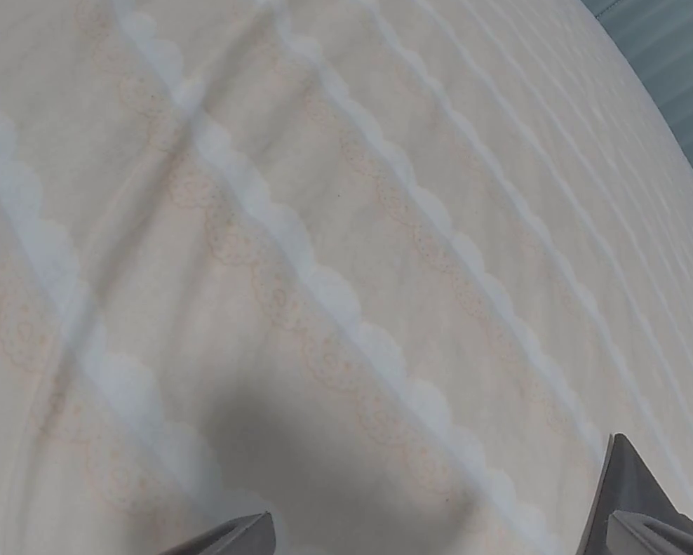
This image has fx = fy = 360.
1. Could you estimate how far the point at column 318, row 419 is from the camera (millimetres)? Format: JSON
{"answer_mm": 119}
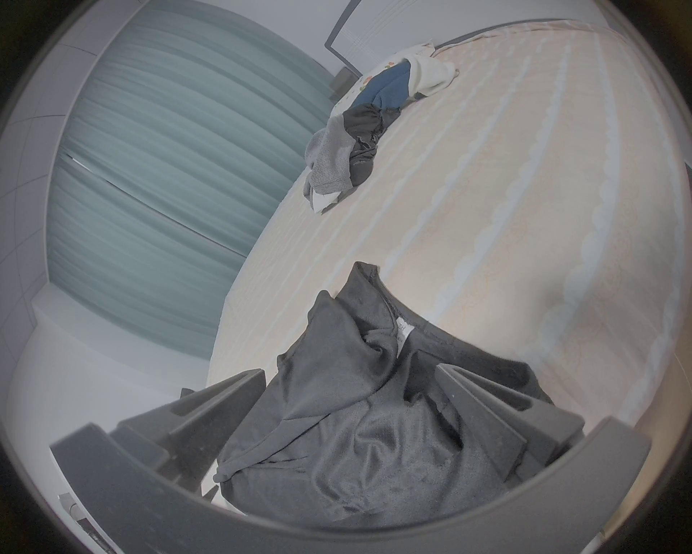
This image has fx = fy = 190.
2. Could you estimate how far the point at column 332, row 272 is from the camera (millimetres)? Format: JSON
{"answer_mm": 278}
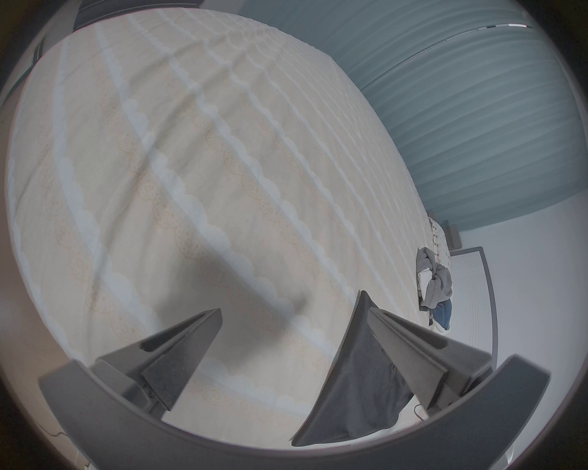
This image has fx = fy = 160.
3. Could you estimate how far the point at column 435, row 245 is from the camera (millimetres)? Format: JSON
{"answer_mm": 924}
